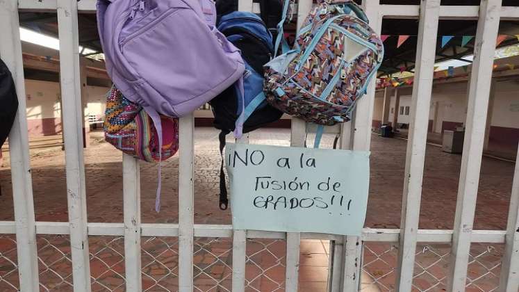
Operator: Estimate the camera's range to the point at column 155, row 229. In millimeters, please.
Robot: 1450 millimeters
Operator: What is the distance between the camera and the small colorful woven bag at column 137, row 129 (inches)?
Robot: 52.0 inches
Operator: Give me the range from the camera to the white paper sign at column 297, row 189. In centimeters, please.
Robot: 143.8 centimeters
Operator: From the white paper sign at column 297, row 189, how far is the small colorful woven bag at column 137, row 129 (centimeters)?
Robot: 64.1 centimeters
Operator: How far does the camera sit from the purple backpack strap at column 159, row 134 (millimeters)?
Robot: 1308 millimeters
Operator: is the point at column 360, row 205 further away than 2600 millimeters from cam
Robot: No
